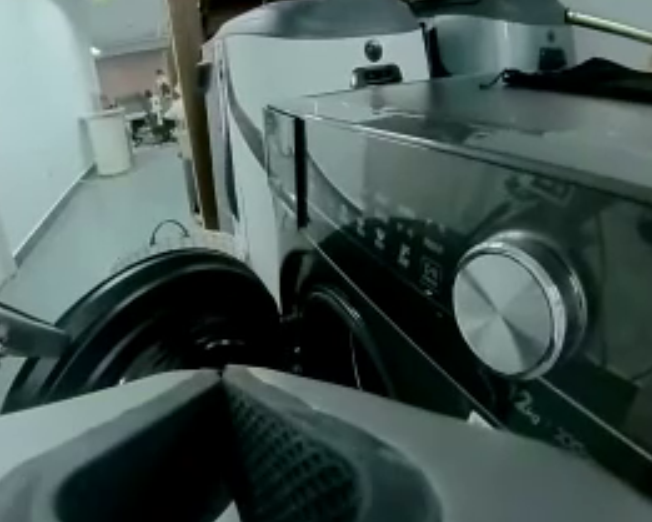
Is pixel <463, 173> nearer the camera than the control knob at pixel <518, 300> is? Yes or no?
No
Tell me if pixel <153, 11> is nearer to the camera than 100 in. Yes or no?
No
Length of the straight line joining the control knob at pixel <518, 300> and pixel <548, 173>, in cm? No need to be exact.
Approx. 5 cm
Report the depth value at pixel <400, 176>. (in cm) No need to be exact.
Approx. 25 cm
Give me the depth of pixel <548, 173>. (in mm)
Approx. 156 mm
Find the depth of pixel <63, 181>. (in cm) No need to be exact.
Approx. 273 cm
